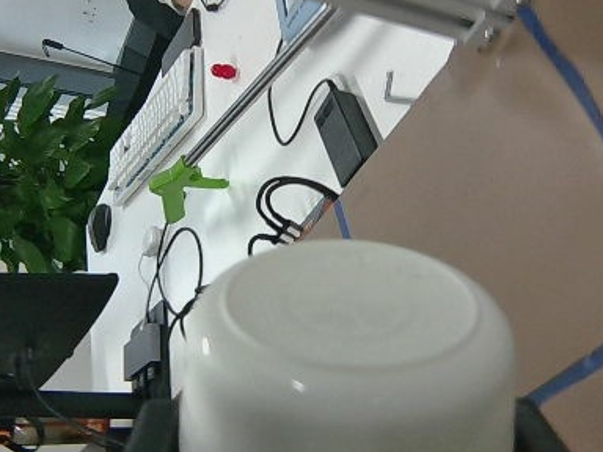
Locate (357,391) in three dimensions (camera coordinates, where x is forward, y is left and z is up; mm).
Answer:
(108, -8, -24)

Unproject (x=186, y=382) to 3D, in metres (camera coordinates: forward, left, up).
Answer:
(0.127, 0.020, -0.027)

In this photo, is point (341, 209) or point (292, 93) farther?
point (292, 93)

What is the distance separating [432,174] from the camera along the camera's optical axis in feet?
1.79

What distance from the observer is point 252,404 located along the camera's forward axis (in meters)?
0.11

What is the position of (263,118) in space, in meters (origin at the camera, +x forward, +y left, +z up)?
(0.961, 0.051, 0.143)

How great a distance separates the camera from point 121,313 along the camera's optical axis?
1.40 m

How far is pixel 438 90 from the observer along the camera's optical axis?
0.54m

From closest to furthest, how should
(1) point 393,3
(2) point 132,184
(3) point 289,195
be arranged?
(1) point 393,3 → (3) point 289,195 → (2) point 132,184

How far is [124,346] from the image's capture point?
50.23 inches

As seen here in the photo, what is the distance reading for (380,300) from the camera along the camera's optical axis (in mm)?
128

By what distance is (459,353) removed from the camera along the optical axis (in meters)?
0.12

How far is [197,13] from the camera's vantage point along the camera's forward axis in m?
1.22

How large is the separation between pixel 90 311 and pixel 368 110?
526 mm

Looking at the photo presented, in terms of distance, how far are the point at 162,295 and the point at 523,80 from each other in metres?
0.86

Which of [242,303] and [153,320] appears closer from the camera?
[242,303]

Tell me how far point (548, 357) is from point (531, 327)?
0.068 feet

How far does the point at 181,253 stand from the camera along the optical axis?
1.17 m

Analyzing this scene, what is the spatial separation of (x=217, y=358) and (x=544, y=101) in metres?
0.39

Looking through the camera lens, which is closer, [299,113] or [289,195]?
[289,195]

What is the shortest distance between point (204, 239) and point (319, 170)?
0.33 meters

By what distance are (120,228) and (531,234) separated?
45.01 inches

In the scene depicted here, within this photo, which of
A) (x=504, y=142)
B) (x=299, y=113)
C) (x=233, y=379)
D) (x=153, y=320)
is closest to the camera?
(x=233, y=379)
